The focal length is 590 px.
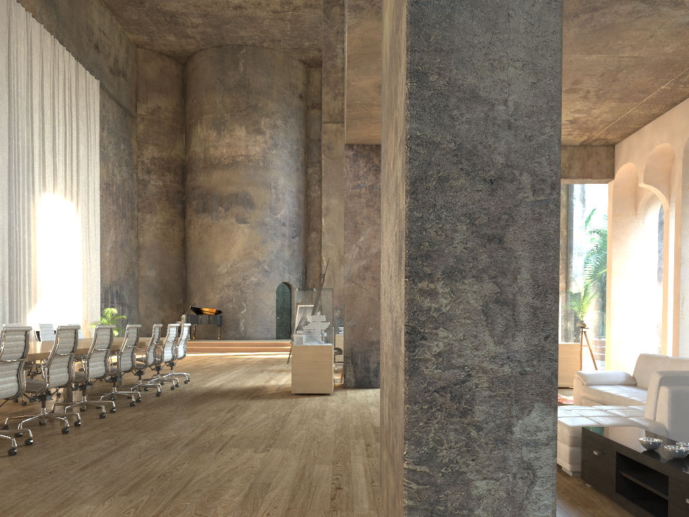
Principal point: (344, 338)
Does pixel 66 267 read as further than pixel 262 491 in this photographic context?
Yes

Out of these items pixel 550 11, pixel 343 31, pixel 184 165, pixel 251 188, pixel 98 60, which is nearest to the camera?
pixel 550 11

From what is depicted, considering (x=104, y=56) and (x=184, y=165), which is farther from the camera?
(x=184, y=165)

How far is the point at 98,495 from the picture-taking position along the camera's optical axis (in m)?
3.61

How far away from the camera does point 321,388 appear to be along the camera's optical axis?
8.50 m

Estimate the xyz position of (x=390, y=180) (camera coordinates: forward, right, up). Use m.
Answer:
(2.23, 0.17, 0.60)

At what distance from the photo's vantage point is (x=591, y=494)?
3671 mm

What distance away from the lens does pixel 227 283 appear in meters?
22.8

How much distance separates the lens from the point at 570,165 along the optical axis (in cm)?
932

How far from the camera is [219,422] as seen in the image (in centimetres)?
624

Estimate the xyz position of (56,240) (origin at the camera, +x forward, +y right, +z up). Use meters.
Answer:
(16.02, -7.80, 2.65)

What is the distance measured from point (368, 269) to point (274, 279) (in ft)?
46.4

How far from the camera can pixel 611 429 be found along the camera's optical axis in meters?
3.87

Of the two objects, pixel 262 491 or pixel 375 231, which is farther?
pixel 375 231

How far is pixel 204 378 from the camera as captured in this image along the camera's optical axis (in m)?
10.9

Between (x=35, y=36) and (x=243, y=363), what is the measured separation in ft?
32.2

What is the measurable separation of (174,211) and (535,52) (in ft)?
78.1

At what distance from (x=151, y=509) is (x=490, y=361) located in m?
2.42

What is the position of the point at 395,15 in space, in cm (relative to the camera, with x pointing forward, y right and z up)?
(202, 18, 111)

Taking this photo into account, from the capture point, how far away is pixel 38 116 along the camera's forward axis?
595 inches

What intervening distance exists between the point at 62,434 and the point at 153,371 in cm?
711

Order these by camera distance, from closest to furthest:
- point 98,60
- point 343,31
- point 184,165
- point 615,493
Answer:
point 615,493 < point 343,31 < point 98,60 < point 184,165

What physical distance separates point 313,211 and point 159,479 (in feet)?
70.7
